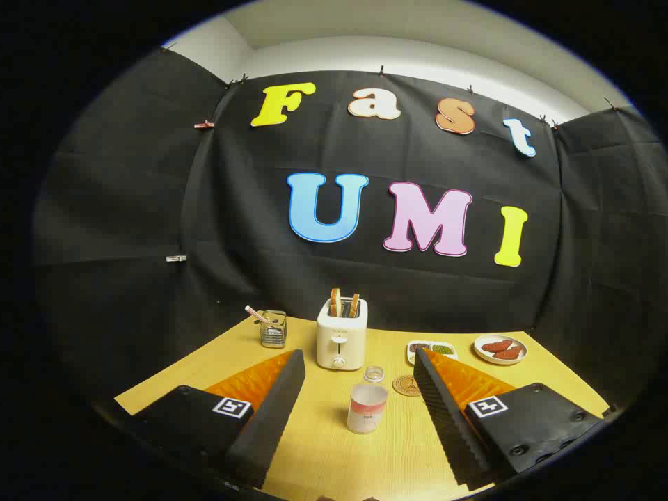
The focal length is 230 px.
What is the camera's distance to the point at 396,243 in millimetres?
837

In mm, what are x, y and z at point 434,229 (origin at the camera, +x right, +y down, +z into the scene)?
(387, -95, 821)

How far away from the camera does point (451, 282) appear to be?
82.8 cm

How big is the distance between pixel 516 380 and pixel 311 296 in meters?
0.798

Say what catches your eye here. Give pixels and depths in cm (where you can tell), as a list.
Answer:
- wooden table [330,452]
- small sauce dish [435,346]
- small clear glass cup [374,374]
- round brown coaster [407,385]: 44.1 cm
- metal holder [274,328]: 59.9 cm
- white toaster [342,334]: 49.2 cm

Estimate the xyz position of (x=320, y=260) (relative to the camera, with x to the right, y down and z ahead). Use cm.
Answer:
(-5.3, 4.4, 86.8)

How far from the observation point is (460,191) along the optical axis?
0.803 metres

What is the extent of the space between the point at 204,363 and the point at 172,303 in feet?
1.909

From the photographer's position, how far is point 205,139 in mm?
847

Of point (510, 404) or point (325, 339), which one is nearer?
point (510, 404)

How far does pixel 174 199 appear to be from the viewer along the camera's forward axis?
31.52 inches

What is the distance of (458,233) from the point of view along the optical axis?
32.03 inches

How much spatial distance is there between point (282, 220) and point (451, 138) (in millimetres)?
828

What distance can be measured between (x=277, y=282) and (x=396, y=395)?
635mm

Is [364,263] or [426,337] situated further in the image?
[364,263]

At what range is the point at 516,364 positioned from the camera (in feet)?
1.472

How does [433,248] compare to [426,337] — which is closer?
[426,337]

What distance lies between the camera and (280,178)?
855mm
